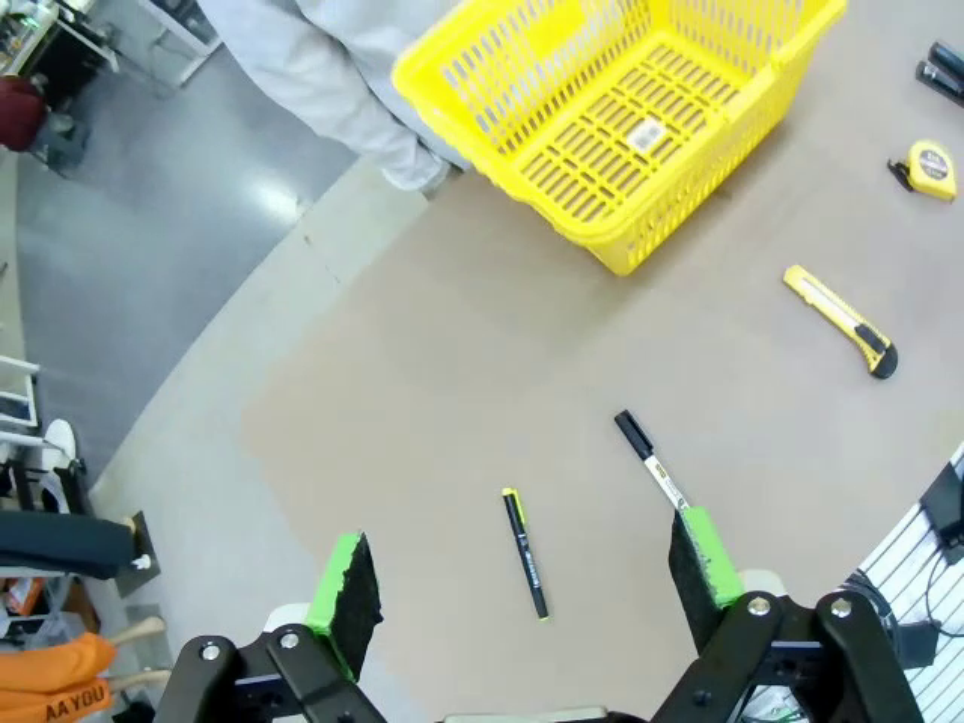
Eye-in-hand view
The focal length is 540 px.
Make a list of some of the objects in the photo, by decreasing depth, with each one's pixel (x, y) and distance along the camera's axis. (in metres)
1. yellow plastic basket: [613, 119]; 0.552 m
2. black marker with yellow cap: [511, 499]; 0.526 m
3. yellow utility knife: [880, 353]; 0.424 m
4. yellow tape measure: [928, 167]; 0.418 m

